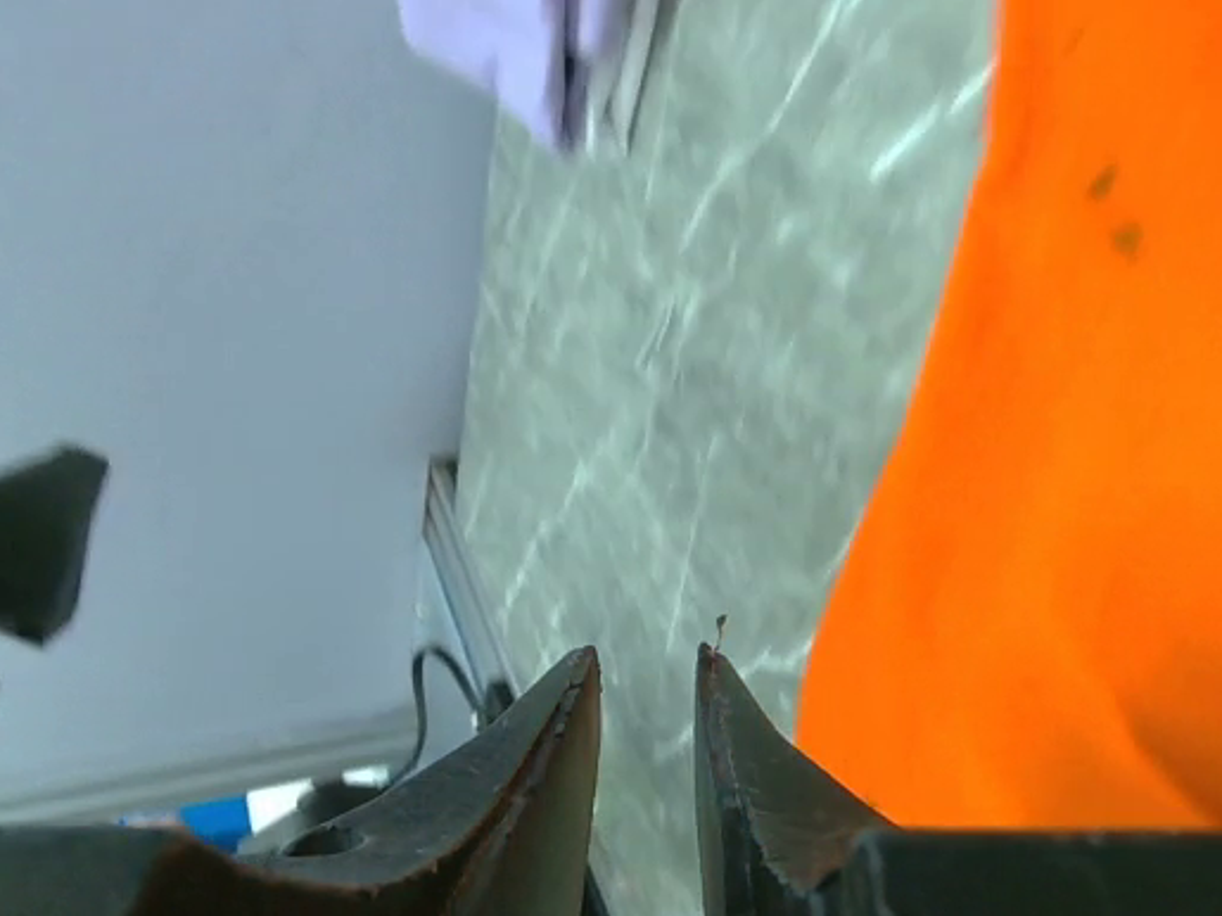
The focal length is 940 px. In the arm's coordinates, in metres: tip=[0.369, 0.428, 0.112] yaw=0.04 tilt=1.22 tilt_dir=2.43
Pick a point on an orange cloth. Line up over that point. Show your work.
Orange cloth: at (1125, 601)
Where the gripper would land: (977, 624)
Gap right in the image ~ 0.032 m
Gap up in the image ~ 0.011 m
Image right, in the arm's axes = (cos(yaw), sin(yaw)) = (cos(0.04), sin(0.04)) = (0.999, 0.040)
Image up, in the arm's axes = (-sin(yaw), cos(yaw)) = (-0.040, 0.999)
Move = gap right * image right + gap up * image up = 0.032 * (0.999, 0.040) + 0.011 * (-0.040, 0.999) = (0.032, 0.012) m
New position = tip + move = (0.369, 0.428) + (0.032, 0.012) = (0.401, 0.440) m
Length of the move = sqrt(0.032**2 + 0.012**2) = 0.034 m
Already lined up (within 0.02 m)? 0.034 >= 0.02, so no
